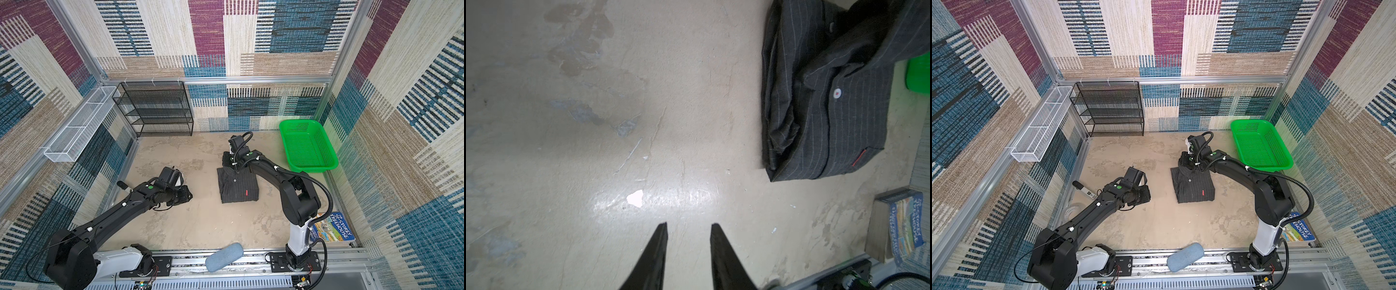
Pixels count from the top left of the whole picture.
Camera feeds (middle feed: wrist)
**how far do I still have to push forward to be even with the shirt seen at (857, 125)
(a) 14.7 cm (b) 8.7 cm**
a

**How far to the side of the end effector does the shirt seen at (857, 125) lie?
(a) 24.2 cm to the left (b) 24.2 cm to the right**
b

